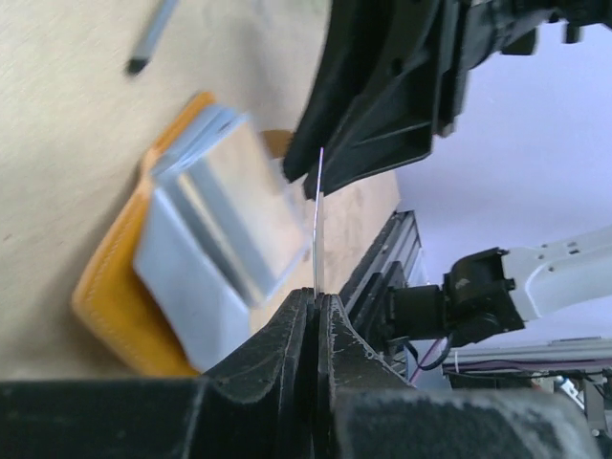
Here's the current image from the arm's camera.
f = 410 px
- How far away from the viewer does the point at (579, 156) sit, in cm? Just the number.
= 59.7
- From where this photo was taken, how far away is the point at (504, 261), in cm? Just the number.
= 41.7
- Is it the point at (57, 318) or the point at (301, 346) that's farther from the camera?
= point at (57, 318)
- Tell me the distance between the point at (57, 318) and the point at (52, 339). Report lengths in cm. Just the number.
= 0.7
